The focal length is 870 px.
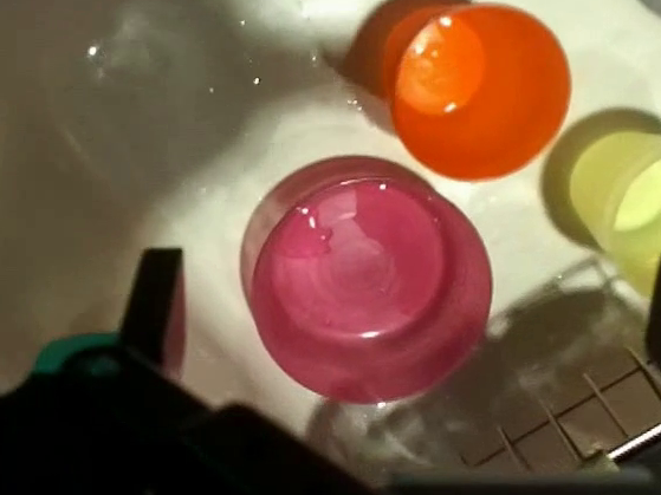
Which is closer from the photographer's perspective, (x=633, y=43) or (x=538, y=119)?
(x=538, y=119)

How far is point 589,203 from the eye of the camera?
0.435m

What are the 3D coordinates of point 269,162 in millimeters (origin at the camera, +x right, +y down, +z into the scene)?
(-33, -45, 455)

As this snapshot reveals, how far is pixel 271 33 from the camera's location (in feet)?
1.410

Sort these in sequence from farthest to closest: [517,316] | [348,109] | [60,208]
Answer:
[517,316]
[348,109]
[60,208]

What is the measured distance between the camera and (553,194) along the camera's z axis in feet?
1.540

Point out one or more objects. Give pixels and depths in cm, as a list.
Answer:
- pink bowl (368,284): 47.5 cm

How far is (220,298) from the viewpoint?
1.513 feet

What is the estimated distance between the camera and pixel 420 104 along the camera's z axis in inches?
15.64

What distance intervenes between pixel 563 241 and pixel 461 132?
116 mm

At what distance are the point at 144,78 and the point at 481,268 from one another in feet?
0.644

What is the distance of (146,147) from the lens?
44.2 cm

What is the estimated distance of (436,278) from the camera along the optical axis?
472 millimetres

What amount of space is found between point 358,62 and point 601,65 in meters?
0.123

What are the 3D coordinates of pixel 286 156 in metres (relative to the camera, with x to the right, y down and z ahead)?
(-0.024, -0.048, 0.455)

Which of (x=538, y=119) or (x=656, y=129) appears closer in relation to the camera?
(x=538, y=119)

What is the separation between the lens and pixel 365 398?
0.454m

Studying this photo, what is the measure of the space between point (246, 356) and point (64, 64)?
0.178 metres
